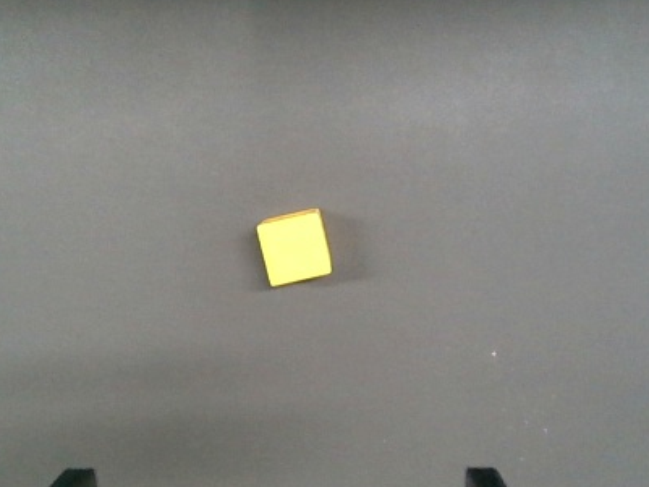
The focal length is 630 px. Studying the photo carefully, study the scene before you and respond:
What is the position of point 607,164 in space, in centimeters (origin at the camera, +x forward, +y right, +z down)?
(53.8, 24.0, -6.7)

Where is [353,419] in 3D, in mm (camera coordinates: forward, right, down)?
(560, 26, 160)

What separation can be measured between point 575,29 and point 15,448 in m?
0.614

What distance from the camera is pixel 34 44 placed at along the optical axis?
523 mm

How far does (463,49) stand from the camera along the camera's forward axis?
0.528m

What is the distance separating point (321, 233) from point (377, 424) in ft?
0.633

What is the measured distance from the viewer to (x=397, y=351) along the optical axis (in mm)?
553

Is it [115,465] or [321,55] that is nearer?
[321,55]

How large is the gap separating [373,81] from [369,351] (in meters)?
0.232

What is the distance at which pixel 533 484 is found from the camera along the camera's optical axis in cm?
56.8

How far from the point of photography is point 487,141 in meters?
0.535

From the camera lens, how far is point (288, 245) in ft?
1.598

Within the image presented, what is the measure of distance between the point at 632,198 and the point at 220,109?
0.358 m

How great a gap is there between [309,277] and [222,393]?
0.149 meters

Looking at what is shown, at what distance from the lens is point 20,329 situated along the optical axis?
54.8cm

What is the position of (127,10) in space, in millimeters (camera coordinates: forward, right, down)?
(522, -164, -193)

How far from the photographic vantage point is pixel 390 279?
547 mm

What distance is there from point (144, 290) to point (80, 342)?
0.076m

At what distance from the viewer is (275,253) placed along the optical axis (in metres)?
0.487
